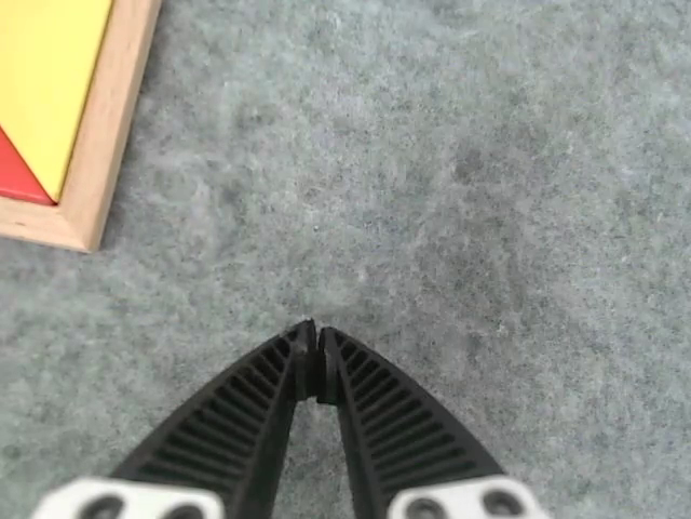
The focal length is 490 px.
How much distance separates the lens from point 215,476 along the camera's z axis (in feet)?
0.261

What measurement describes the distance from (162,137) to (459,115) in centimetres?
9.6

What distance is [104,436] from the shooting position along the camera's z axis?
0.128 meters

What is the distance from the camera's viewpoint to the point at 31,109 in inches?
5.17

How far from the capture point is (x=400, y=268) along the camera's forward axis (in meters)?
0.153

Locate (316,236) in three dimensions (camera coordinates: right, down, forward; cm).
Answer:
(-0.7, -0.5, 14.9)

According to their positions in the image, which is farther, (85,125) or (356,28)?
(356,28)

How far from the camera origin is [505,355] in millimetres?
158

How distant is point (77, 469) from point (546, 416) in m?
0.138

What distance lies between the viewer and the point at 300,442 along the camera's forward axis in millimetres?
138

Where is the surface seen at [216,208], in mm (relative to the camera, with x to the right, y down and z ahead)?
(-36, -13, 143)

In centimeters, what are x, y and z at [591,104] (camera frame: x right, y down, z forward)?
(9.1, -5.4, 17.8)

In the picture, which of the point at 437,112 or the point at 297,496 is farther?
the point at 437,112

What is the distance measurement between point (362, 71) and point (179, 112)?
5.9 cm

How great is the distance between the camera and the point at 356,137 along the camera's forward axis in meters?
0.157

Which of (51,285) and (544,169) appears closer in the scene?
(51,285)

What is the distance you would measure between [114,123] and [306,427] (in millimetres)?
99

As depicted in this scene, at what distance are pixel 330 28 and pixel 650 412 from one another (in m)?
0.167

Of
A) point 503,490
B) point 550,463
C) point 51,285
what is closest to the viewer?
point 503,490

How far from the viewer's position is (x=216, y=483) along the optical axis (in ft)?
0.256

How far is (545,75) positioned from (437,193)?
0.062m

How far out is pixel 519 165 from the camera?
16.9cm

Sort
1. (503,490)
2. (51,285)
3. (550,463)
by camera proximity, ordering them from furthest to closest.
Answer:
(550,463)
(51,285)
(503,490)
